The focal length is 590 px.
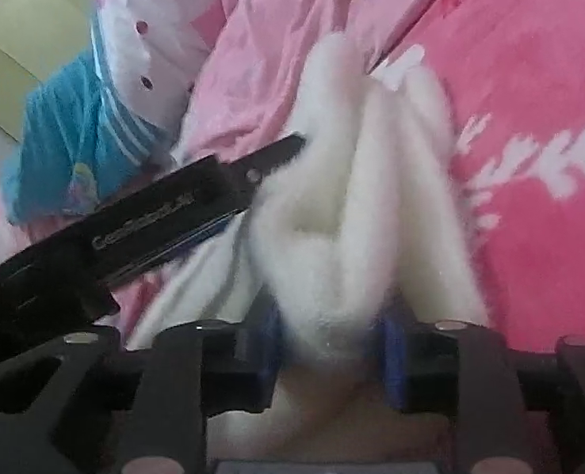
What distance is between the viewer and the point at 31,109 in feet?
3.374

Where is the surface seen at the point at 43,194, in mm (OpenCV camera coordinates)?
(-465, -71, 1035)

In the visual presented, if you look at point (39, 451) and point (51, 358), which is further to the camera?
point (51, 358)

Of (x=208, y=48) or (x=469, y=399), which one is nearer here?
(x=469, y=399)

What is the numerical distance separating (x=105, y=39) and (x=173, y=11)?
141 mm

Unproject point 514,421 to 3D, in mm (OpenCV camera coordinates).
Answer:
(27, 24, 68)

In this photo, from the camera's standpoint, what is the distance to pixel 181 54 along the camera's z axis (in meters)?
0.848

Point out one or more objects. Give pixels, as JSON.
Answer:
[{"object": "garment", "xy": [333, 229]}]

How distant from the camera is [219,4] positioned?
79.0cm

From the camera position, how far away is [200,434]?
0.221 ft

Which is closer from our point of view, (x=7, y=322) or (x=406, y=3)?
(x=7, y=322)

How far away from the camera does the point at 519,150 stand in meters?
0.200

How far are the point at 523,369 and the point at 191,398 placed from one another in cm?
5.1

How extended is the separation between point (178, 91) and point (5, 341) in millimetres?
750

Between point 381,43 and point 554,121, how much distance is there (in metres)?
0.405

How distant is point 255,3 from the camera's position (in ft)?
2.276

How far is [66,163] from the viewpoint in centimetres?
102.1

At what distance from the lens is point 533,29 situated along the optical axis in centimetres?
25.8
